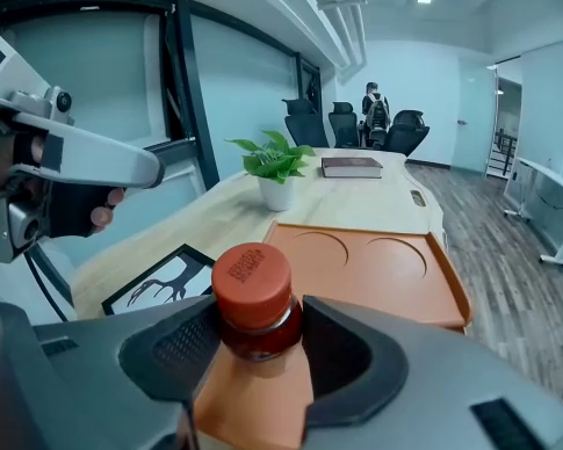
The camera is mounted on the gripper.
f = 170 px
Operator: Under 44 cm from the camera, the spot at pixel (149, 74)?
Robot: No.
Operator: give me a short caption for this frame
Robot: Gripper holding a bottle in an office
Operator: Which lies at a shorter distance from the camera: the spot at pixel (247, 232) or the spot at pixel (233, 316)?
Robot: Looking at the spot at pixel (247, 232) and the spot at pixel (233, 316), what sits nearer the lens is the spot at pixel (233, 316).
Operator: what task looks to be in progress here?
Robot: Gripping a small capped bottle over a tray
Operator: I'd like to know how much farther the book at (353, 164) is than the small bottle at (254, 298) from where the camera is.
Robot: The distance from the camera to the book at (353, 164) exceeds that to the small bottle at (254, 298) by 56.6 cm.
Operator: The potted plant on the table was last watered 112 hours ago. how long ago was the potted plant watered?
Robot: It was last watered 112 hours ago.
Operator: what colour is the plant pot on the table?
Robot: The plant pot is white.
